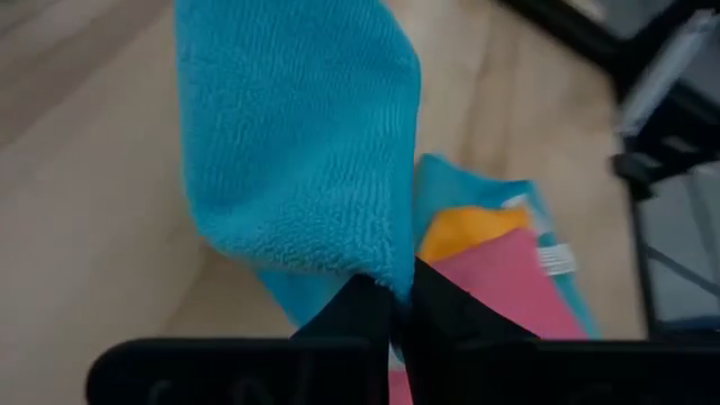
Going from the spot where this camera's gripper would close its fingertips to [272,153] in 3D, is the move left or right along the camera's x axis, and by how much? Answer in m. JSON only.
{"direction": "left", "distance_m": 0.044}

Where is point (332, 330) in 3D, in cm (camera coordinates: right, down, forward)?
(-0.5, 2.1, 6.0)

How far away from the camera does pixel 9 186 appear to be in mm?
175

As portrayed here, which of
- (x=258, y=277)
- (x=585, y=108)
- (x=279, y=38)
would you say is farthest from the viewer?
(x=585, y=108)

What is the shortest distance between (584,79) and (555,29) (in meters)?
0.077

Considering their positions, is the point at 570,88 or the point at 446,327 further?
the point at 570,88

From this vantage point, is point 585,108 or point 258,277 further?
point 585,108

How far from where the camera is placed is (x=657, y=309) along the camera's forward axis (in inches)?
13.05

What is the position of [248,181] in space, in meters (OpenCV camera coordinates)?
(-0.044, -0.009, 0.139)

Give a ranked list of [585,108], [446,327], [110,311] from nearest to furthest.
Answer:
1. [446,327]
2. [110,311]
3. [585,108]

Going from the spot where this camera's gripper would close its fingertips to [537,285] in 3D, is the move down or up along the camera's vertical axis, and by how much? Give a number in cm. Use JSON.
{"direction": "down", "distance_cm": 2.6}

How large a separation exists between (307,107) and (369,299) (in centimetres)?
8.9

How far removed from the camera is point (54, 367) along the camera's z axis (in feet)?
0.510

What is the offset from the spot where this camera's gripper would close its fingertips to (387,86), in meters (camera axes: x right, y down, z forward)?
(-0.001, -0.064, 0.027)

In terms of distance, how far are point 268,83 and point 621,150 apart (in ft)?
1.499

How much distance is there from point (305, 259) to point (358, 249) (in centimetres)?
1.7

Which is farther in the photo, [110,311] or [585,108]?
[585,108]

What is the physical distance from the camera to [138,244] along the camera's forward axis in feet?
0.611

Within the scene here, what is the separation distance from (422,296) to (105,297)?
0.551 feet

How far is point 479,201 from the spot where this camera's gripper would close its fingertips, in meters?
0.180

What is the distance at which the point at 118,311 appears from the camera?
6.77 inches

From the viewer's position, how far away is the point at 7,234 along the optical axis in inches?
6.57

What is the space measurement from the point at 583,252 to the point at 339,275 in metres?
0.312

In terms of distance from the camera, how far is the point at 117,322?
0.170m

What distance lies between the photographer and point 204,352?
0.111 feet

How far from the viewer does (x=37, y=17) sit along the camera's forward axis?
21.4cm

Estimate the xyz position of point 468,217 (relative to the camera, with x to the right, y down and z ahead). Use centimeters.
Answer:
(6.9, 0.8, 23.7)
